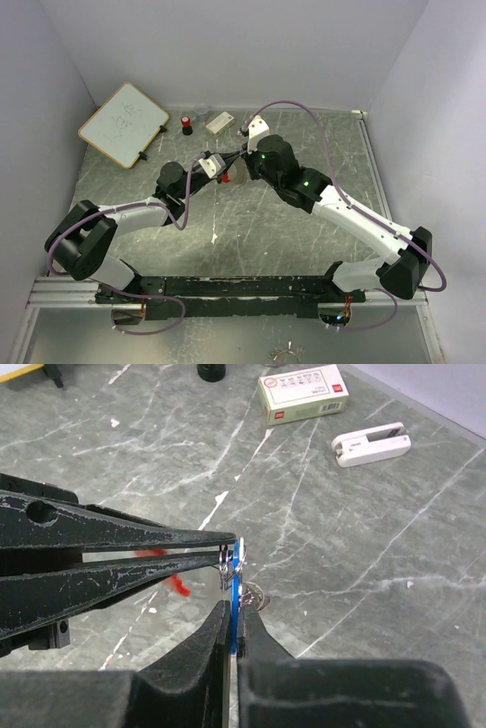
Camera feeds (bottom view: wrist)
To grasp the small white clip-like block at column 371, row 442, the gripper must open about 4.4 cm.
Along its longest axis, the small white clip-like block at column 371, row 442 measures 10.1 cm.
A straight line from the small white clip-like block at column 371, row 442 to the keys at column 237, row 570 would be 39.6 cm long.
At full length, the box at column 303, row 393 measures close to 11.6 cm.
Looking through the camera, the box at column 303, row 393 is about 46.8 cm away.
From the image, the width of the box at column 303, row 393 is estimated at 6.2 cm.
